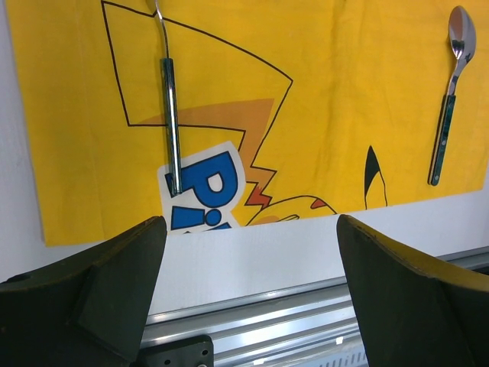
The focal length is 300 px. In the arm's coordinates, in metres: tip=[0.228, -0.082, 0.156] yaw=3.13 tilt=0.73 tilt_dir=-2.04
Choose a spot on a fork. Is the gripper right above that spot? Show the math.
Fork: pixel (170, 115)
Going straight down, the gripper lands at: (195, 172)
Gap right in the picture ≈ -0.021 m
Gap up in the picture ≈ 0.053 m
Picture right, in the arm's axes = (cos(yaw), sin(yaw)) = (cos(3.13), sin(3.13)) = (-1.000, 0.012)
Picture up, in the arm's axes = (-sin(yaw), cos(yaw)) = (-0.012, -1.000)
Move = gap right × picture right + gap up × picture up = -0.021 × (-1.000, 0.012) + 0.053 × (-0.012, -1.000) = (0.020, -0.053) m
New position = tip + move = (0.228, -0.082) + (0.020, -0.053) = (0.248, -0.135) m
Distance to move = √(0.020² + (-0.053)²) = 0.057 m
Lined up (within 0.02 m)? 0.057 ≥ 0.02, so no
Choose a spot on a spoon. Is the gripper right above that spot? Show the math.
Spoon: pixel (447, 107)
Going straight down, the gripper lands at: (195, 172)
Gap right in the picture ≈ 0.317 m
Gap up in the picture ≈ 0.061 m
Picture right, in the arm's axes = (cos(yaw), sin(yaw)) = (cos(3.13), sin(3.13)) = (-1.000, 0.012)
Picture up, in the arm's axes = (-sin(yaw), cos(yaw)) = (-0.012, -1.000)
Move = gap right × picture right + gap up × picture up = 0.317 × (-1.000, 0.012) + 0.061 × (-0.012, -1.000) = (-0.318, -0.057) m
New position = tip + move = (0.228, -0.082) + (-0.318, -0.057) = (-0.090, -0.139) m
Distance to move = √((-0.318)² + (-0.057)²) = 0.323 m
Lined up (within 0.02 m)? 0.323 ≥ 0.02, so no
